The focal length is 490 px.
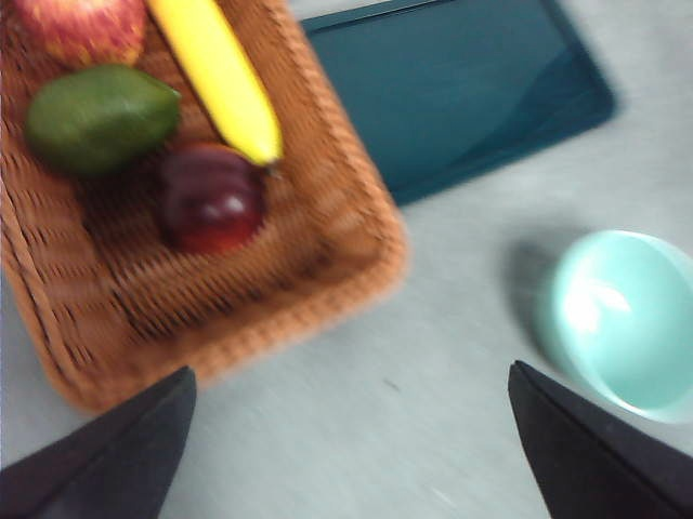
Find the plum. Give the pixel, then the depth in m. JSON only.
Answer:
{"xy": [210, 199], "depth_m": 0.261}

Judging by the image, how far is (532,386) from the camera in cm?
10.7

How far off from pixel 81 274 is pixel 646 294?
381 millimetres

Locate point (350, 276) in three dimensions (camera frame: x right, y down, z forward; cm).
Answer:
(-0.2, 0.9, 28.4)

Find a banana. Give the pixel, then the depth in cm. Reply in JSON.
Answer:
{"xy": [218, 75], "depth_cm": 30.4}

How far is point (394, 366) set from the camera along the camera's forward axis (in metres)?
0.330

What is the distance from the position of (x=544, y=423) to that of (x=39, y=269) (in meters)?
0.243

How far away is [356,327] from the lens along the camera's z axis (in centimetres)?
33.2

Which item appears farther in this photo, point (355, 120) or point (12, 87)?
point (355, 120)

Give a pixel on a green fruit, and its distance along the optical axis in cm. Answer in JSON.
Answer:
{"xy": [100, 116], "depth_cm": 27.2}

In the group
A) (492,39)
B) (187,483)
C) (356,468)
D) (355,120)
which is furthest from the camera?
(492,39)

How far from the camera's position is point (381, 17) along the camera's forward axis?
1.321 feet

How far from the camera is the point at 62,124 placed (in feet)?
0.876

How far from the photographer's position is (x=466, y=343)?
347mm

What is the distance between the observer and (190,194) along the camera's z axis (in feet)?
0.854

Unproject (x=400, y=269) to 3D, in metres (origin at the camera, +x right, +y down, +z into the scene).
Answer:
(0.027, 0.006, 0.285)

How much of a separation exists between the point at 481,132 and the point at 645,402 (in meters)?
0.226

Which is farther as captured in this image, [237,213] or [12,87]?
[12,87]

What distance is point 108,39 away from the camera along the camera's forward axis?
0.956 ft

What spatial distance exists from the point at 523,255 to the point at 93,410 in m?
0.299
